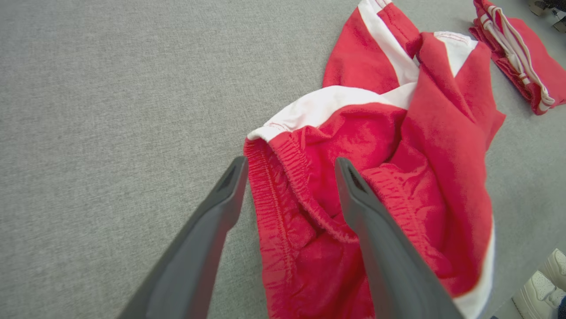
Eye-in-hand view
**Is pixel (54, 240) out past 5 cm from the camera?**
yes

**What's the camera depth reading for the waistband @ (305, 195) in cm?**
It's about 12.9 cm away.

**Under 30 cm from the camera, pixel (63, 259)?**
yes

